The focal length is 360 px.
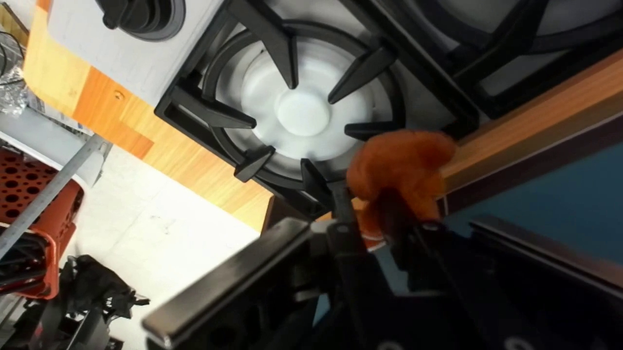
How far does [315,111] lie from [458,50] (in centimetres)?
7.8

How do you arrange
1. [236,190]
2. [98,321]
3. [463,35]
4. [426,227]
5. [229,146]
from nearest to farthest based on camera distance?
[426,227] → [463,35] → [229,146] → [236,190] → [98,321]

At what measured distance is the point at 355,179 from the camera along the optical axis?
16.3 cm

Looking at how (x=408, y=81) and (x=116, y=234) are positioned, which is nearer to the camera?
(x=408, y=81)

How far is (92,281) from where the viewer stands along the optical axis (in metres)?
1.863

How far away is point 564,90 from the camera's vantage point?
18.4cm

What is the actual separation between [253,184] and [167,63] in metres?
0.116

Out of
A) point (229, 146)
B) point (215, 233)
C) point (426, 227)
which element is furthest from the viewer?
point (215, 233)

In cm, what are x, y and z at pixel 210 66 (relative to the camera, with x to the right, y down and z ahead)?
(-5.3, -5.8, 18.9)

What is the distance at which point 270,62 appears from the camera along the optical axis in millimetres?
186

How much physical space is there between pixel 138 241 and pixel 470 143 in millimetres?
1676

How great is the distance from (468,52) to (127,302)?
235.9 centimetres

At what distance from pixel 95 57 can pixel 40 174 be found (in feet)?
2.754

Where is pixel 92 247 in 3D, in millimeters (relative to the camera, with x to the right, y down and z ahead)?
(-1066, 356, 1746)

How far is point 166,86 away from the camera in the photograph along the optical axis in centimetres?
22.0

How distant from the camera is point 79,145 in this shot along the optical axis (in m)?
0.948

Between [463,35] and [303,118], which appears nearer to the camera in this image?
[463,35]

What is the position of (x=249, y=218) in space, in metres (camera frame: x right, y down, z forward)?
(-0.056, 0.040, 0.329)

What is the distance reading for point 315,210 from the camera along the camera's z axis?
0.268 meters

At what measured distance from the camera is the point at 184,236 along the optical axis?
1.509 metres

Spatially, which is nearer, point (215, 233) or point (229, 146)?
point (229, 146)

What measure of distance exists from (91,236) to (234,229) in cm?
75.2

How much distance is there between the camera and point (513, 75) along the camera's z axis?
0.169m
